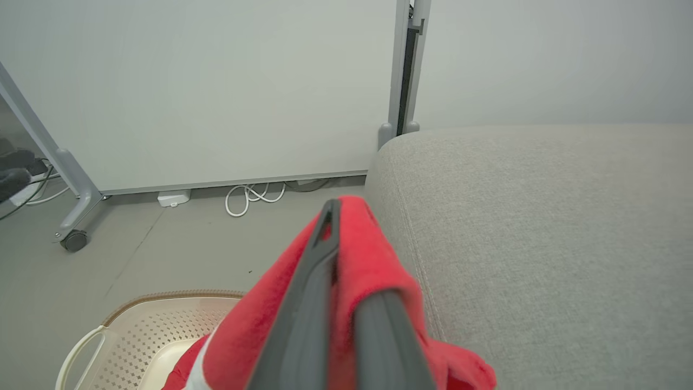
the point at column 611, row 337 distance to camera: 19.5 cm
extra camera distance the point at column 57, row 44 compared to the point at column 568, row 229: 29.2 cm
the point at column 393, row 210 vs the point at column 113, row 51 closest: The point at column 393, row 210
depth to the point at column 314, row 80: 67.7 cm
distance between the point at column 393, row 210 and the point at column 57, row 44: 84.4 cm
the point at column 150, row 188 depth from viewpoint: 84.3 cm
